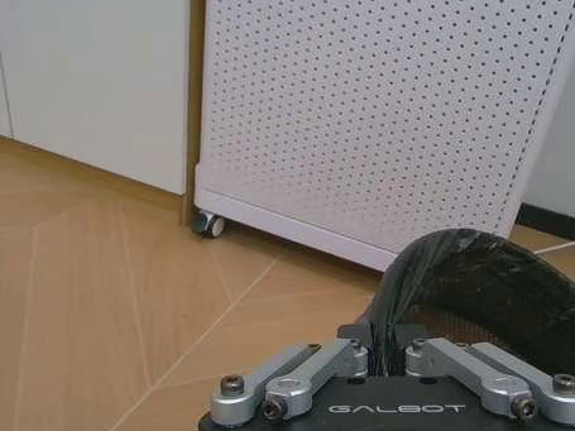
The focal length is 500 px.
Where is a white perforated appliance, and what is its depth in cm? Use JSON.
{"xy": [392, 47], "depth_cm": 69.3}
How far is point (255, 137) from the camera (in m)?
0.825
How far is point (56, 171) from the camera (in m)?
1.055
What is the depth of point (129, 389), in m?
0.617
